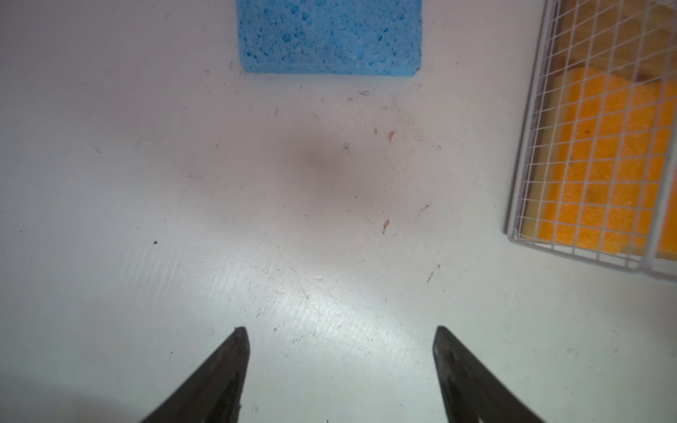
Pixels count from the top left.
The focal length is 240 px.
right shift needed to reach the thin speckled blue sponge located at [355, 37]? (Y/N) Y
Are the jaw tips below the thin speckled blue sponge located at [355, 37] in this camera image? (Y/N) Y.
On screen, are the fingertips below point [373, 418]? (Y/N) N.
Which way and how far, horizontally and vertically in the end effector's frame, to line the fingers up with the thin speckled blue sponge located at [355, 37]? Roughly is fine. It's 1 cm right and 11 cm up.
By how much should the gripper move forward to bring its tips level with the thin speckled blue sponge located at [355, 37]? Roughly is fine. 12 cm more.
